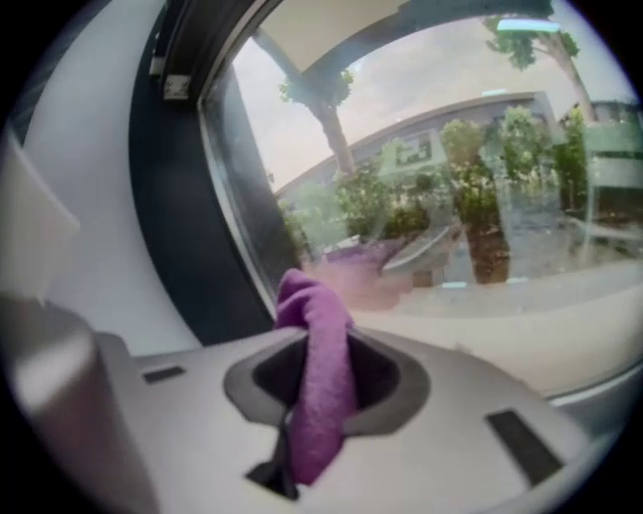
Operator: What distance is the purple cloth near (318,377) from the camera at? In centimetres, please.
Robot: 7.5
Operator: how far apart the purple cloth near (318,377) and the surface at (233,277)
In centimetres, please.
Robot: 19.1
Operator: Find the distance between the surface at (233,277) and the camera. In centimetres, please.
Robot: 20.7
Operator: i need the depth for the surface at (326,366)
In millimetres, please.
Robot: 79
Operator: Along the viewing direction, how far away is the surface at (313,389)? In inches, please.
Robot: 2.8
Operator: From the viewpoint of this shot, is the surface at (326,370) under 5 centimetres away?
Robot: no
